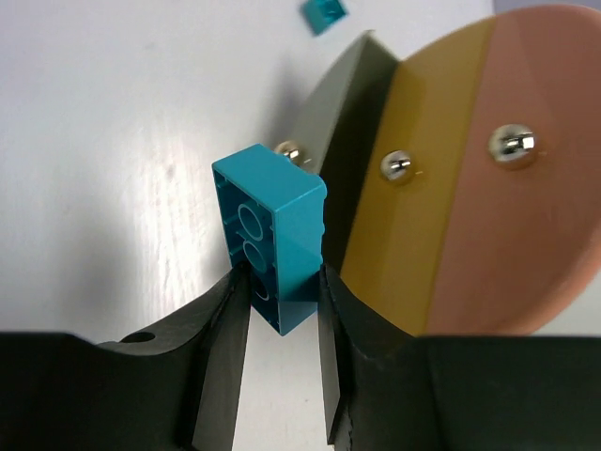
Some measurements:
In terms of distance to the camera, which is greater: the spot at [478, 38] or the teal two-by-one brick at [273, 229]?
the spot at [478, 38]
what is distance of the spot at [433, 100] to the camera
Use centimeters. No need to be exact.
approx. 25 cm
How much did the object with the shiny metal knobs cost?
Can't tell from the photo
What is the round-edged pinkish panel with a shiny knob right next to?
A yellow panel
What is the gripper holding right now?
A teal toy brick
Note to self: check how much farther the spot at [293, 105] is from the camera than the spot at [1, 260]. Use centimeters. No need to be exact.
approx. 12 cm
